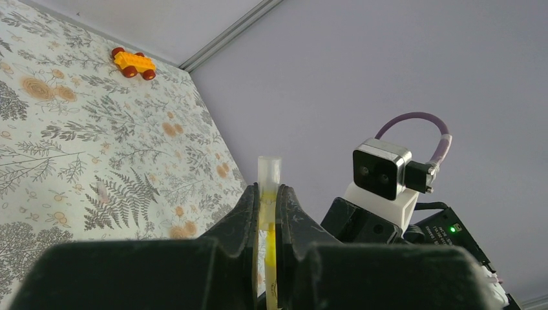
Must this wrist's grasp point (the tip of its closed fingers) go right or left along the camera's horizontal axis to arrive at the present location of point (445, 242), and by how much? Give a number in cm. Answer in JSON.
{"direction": "right", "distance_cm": 15.5}

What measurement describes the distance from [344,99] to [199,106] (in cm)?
43.1

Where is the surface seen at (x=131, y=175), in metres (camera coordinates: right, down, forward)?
(-0.246, 0.031, 0.473)

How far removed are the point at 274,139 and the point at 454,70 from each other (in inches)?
20.22

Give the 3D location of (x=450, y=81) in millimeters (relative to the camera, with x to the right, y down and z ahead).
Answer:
(451, -197, 710)

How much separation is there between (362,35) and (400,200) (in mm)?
673

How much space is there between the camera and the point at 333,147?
2.644 feet

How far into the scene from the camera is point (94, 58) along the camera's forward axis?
1.781 ft

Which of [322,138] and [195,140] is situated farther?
[322,138]

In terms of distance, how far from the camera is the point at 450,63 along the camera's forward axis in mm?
708

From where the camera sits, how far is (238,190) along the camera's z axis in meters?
0.786

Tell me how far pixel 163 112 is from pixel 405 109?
2.047 ft

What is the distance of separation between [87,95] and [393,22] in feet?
2.446

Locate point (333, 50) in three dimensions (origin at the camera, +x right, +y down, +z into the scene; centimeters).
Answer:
(16.6, -31.0, 79.5)

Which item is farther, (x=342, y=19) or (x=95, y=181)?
(x=342, y=19)

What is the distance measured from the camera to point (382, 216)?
231 mm

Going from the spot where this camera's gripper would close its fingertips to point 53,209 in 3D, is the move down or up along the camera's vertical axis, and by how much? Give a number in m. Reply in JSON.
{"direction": "down", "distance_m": 0.045}

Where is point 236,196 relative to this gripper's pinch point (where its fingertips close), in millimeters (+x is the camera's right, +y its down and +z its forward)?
(-103, 87, 612)

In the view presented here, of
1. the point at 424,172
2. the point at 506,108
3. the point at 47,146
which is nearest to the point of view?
the point at 424,172

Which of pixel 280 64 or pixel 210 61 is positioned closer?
pixel 280 64

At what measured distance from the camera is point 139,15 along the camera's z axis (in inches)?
25.40

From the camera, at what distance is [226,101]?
0.898m

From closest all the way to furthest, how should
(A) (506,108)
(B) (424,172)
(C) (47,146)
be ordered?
(B) (424,172) → (C) (47,146) → (A) (506,108)

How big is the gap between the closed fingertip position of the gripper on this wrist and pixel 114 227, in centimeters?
34.6

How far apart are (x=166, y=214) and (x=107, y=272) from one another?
1.659 feet

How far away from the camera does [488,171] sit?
691 mm

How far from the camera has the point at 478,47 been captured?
0.688 m
